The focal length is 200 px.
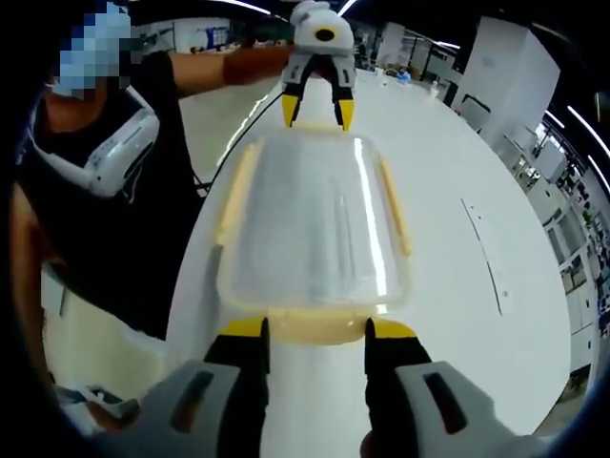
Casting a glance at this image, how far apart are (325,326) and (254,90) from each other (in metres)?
3.928

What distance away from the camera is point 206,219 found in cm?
30.2

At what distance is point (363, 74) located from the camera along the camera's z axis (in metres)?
1.133

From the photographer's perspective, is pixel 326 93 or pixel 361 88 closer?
pixel 326 93

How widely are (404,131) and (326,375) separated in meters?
0.695

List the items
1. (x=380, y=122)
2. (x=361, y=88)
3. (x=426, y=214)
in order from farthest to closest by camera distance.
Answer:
(x=361, y=88)
(x=380, y=122)
(x=426, y=214)

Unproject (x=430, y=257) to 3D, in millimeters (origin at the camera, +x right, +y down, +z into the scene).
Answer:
(196, 43, 302)

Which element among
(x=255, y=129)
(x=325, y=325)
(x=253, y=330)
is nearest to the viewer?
(x=253, y=330)

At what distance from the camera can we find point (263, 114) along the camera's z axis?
20.96 inches

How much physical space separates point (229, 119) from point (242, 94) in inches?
41.50

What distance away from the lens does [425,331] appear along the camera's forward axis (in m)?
0.231

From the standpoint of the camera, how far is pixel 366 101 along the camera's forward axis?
0.700 meters

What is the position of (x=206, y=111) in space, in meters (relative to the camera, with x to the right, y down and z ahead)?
(-1.599, -1.773, 2.248)

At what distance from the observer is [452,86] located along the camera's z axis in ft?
7.248

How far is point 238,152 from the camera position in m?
0.411

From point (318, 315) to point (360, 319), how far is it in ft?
0.088

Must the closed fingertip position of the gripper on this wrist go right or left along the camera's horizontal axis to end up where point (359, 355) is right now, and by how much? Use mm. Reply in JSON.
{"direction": "right", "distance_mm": 44}

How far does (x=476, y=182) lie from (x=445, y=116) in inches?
26.18

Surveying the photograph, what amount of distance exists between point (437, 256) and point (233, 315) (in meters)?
0.333

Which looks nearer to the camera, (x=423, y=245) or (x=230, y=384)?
(x=230, y=384)

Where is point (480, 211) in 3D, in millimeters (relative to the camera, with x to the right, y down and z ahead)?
(434, -54, 394)

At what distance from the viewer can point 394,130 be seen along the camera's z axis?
55.9 centimetres

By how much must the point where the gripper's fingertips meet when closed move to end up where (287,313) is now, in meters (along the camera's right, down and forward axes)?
(-0.029, -0.005, -0.010)

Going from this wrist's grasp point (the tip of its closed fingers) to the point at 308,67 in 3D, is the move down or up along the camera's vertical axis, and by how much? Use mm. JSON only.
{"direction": "up", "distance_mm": 280}

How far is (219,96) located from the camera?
2604 millimetres

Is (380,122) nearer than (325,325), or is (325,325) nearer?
(325,325)

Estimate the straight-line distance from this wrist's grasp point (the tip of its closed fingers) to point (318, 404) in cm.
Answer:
15.4
